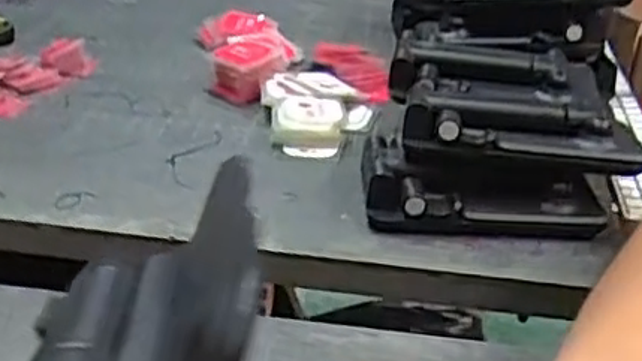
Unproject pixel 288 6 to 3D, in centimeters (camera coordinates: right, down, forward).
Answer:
(-2.8, -14.7, 72.0)

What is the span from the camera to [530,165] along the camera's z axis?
0.39m

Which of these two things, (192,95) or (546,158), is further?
(192,95)

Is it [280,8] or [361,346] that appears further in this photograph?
[280,8]

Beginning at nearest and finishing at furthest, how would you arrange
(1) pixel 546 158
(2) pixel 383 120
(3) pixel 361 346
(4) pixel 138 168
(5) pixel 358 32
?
(3) pixel 361 346 < (1) pixel 546 158 < (4) pixel 138 168 < (2) pixel 383 120 < (5) pixel 358 32

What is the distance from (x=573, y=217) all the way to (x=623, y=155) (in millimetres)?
34

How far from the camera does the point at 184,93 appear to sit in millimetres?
529

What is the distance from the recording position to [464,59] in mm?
469

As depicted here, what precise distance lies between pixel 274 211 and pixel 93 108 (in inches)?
6.54

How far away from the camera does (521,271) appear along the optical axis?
37.0 cm

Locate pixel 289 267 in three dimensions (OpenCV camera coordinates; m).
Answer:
(-0.014, 0.038, 0.377)

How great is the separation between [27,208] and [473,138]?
8.31 inches

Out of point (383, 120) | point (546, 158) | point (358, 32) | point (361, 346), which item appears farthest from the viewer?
point (358, 32)

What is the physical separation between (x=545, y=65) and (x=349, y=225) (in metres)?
0.15

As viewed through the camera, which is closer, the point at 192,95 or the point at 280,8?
the point at 192,95

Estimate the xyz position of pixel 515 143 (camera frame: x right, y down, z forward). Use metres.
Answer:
(0.086, -0.017, 0.388)

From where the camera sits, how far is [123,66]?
56.6 centimetres

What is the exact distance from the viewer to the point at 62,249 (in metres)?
0.39

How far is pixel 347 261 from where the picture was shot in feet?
1.22

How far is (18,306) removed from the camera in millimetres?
332

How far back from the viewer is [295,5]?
72.3cm

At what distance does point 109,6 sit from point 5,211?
0.35m

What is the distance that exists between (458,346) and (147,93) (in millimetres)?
285
